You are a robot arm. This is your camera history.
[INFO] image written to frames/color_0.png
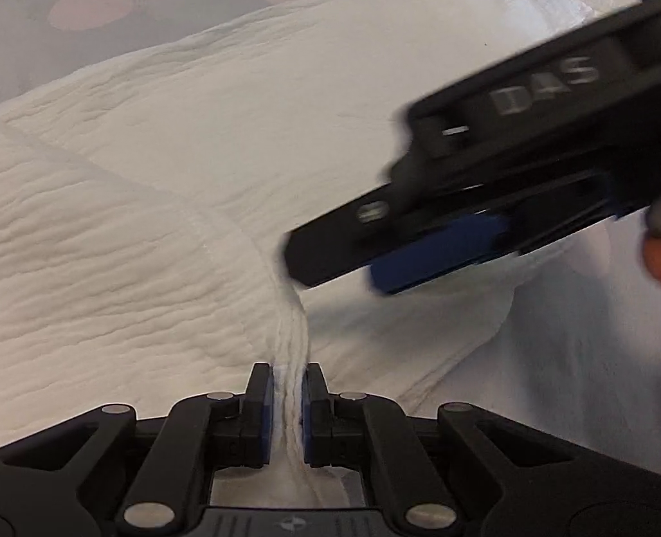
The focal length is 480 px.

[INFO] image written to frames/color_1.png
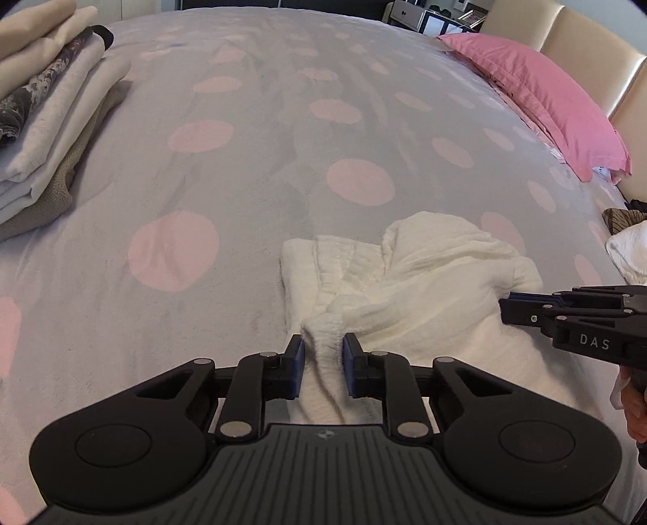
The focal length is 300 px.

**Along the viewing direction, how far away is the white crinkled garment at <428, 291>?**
About 15.7cm

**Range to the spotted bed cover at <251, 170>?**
About 25.3cm

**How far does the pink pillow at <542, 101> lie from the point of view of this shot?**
About 57.4cm

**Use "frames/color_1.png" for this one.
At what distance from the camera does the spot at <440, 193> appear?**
About 29.7cm

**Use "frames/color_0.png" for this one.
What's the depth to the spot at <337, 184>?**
About 24.7cm

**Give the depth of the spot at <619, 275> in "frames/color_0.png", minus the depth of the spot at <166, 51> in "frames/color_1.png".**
-14.2cm

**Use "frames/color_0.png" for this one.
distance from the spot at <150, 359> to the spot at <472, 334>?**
About 13.5cm

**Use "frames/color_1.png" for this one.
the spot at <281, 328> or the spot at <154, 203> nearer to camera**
The spot at <281, 328>

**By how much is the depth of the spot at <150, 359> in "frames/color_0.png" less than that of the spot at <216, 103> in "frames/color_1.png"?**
15.8cm

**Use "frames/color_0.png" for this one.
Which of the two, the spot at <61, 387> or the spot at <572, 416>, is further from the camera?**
The spot at <572, 416>

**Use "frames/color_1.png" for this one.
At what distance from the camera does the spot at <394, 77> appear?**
About 49.4cm

